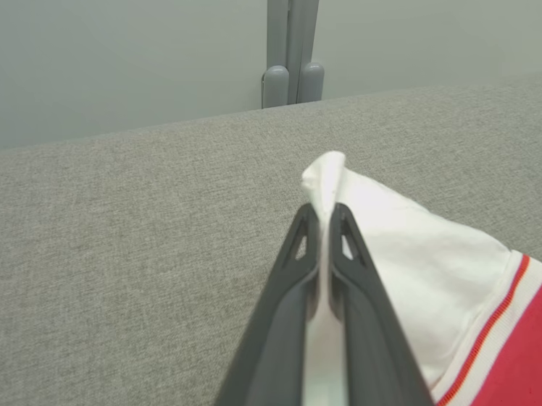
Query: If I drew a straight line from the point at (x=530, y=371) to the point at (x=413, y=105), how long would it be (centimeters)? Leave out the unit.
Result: 21.5
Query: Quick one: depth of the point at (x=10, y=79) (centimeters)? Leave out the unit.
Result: 45.1
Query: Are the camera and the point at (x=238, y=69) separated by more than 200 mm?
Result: Yes
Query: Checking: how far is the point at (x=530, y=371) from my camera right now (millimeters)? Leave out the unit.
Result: 138
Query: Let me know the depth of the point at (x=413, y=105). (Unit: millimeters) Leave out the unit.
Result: 284
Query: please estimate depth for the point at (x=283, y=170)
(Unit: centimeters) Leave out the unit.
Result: 22.4
